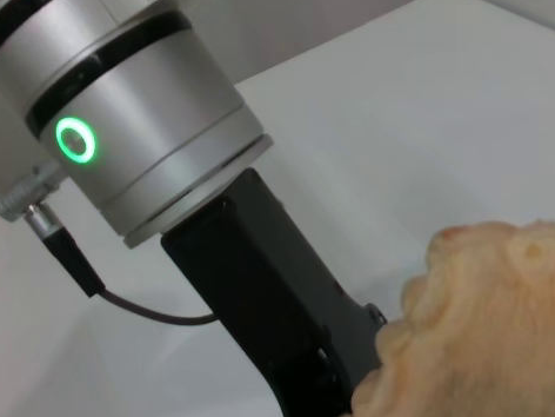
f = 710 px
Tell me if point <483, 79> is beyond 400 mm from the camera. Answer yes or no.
Yes
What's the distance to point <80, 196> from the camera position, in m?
0.658 m
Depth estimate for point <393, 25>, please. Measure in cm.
75.2 cm
